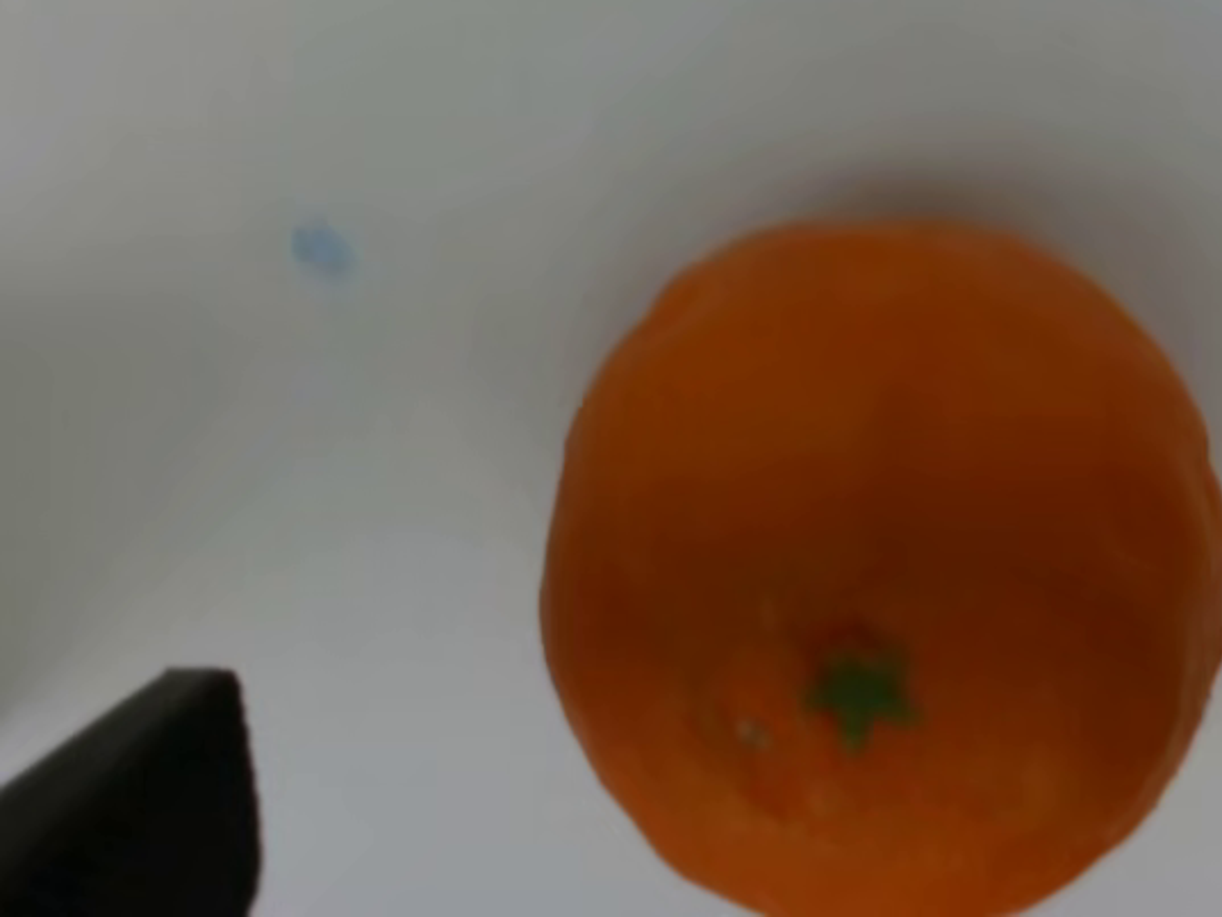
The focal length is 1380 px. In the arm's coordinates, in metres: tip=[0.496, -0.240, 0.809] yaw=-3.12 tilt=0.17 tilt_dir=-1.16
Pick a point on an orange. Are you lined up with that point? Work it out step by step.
Orange: at (890, 556)
Going straight down, the gripper lands at: (763, 655)
Offset right in the image ≈ 0.011 m
Offset up in the image ≈ 0.010 m
Image right, in the arm's axes = (cos(yaw), sin(yaw)) = (cos(-3.12), sin(-3.12)) = (-1.000, -0.022)
Image up, in the arm's axes = (-sin(yaw), cos(yaw)) = (0.022, -1.000)
Move = offset right × image right + offset up × image up = 0.011 × (-1.000, -0.022) + 0.010 × (0.022, -1.000) = (-0.011, -0.010) m
Target = tip + move = (0.496, -0.240) + (-0.011, -0.010) = (0.485, -0.250) m
Distance to move = √((-0.011)² + (-0.010)²) = 0.015 m
Lined up (within 0.02 m)? 0.015 < 0.02, so yes
